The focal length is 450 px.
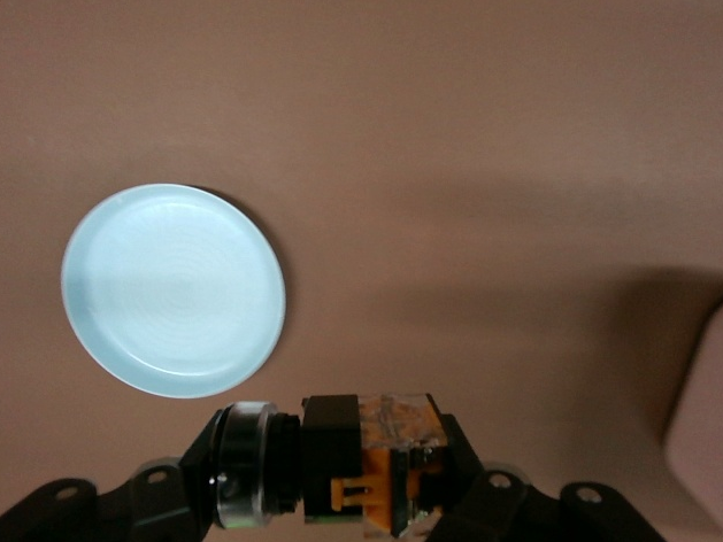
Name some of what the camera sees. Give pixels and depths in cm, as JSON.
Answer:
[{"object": "orange switch", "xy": [372, 463], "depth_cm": 11.7}]

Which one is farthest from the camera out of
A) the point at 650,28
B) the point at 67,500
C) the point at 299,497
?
the point at 650,28

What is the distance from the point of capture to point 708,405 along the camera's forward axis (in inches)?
14.26

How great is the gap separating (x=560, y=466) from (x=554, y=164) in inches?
11.23

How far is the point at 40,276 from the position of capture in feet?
1.27

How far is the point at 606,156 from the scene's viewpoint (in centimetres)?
36.5

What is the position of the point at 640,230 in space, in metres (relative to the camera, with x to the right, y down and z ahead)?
(0.239, -0.035, 0.377)

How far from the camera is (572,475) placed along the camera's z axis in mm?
427

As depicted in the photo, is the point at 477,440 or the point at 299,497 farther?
the point at 477,440

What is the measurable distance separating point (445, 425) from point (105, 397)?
38.6cm

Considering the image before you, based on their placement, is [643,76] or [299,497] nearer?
[299,497]

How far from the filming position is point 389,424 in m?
0.13

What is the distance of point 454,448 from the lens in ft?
0.42

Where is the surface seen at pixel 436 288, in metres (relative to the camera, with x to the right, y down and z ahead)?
(0.065, 0.016, 0.388)

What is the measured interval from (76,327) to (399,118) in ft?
1.06

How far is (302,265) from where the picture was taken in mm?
384

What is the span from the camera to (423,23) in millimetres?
344

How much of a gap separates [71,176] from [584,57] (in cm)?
42.6
